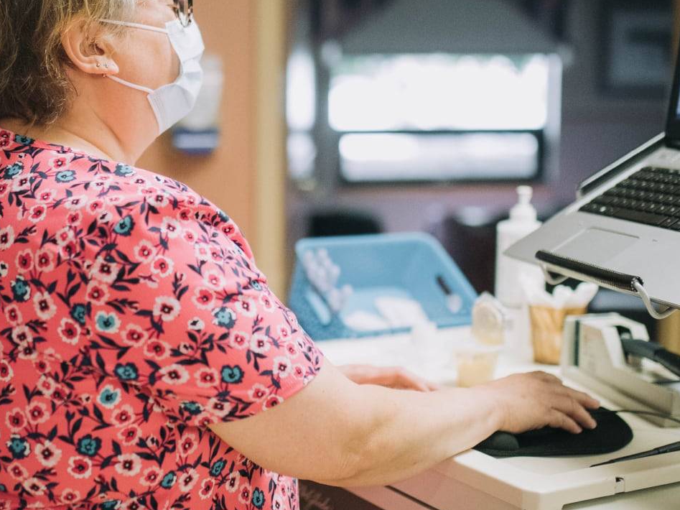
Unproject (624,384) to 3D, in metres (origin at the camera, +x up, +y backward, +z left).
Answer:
(-0.17, -1.45, -0.37)

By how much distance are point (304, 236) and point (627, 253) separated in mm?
4336

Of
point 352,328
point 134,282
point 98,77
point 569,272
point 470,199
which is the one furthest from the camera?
point 470,199

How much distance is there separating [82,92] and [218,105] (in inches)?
65.3

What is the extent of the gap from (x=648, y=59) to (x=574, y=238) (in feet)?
18.2

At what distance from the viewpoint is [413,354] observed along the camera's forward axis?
1649mm

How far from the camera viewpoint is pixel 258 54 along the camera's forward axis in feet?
8.94

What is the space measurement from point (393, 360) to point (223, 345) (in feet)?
2.43

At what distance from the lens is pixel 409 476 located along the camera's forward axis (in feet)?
3.98

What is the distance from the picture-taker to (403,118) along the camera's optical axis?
6.35 metres

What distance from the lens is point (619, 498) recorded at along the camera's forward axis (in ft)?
3.87

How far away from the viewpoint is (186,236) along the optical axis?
942 mm

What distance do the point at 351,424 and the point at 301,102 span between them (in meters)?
3.89

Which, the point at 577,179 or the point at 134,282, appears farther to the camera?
the point at 577,179

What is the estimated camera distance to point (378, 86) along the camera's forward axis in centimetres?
631

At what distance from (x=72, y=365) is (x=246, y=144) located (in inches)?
73.7

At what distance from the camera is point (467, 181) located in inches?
255

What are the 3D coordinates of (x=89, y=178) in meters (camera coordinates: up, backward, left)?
(0.07, -0.97, 0.23)

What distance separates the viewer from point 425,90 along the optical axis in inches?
251

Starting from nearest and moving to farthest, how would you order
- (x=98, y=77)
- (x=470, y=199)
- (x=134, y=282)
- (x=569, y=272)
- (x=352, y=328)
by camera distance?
(x=134, y=282), (x=98, y=77), (x=569, y=272), (x=352, y=328), (x=470, y=199)

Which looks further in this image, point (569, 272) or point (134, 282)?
point (569, 272)

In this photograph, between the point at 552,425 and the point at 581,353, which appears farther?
the point at 581,353

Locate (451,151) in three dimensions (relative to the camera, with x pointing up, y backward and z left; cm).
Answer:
(62, -646, -65)
